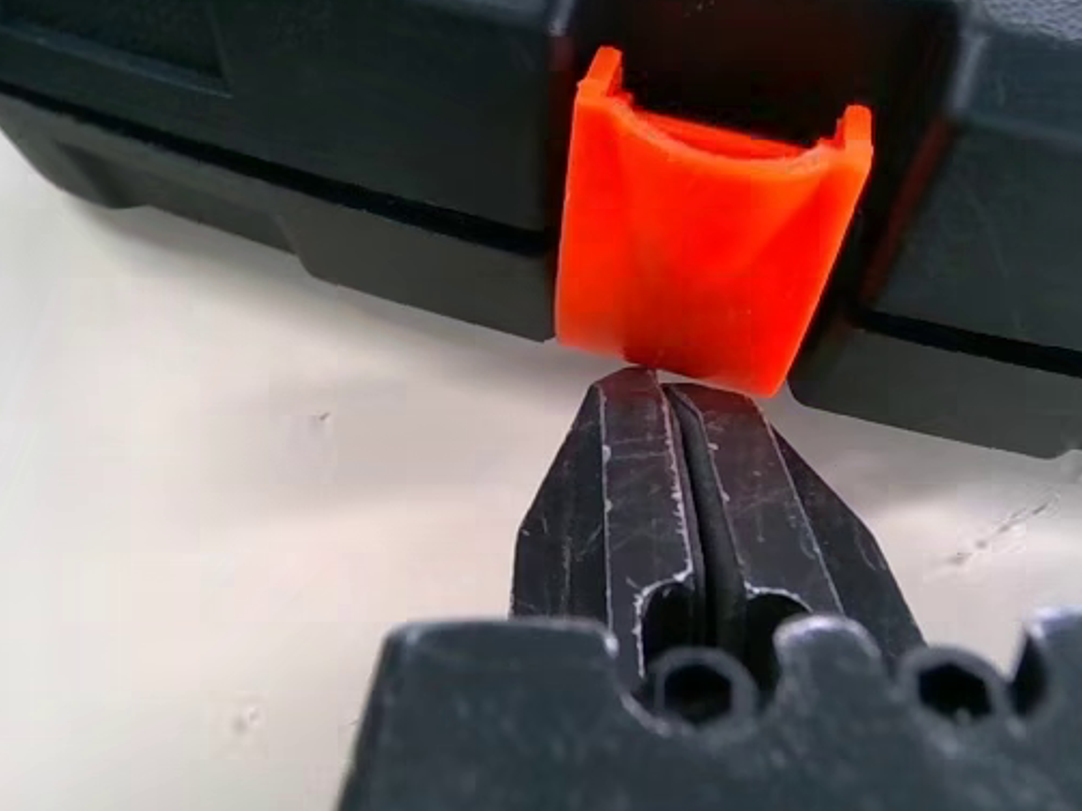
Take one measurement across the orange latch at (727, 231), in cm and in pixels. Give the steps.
Actual size ≈ 2.5 cm
Edges: (565, 193), (837, 257)
Apparent size = √((837 − 565)² + (257 − 193)²) = 279 px
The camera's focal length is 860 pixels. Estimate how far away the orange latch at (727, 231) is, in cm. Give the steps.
Depth = focal length × actual size ÷ apparent size = 860 × 2.5 ÷ 279 = 7.7 cm
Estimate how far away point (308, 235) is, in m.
0.112
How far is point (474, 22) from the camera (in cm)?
7.0
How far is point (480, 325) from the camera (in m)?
0.122
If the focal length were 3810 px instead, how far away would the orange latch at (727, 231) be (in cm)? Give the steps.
Depth = focal length × actual size ÷ apparent size = 3810 × 2.5 ÷ 279 = 34.1 cm
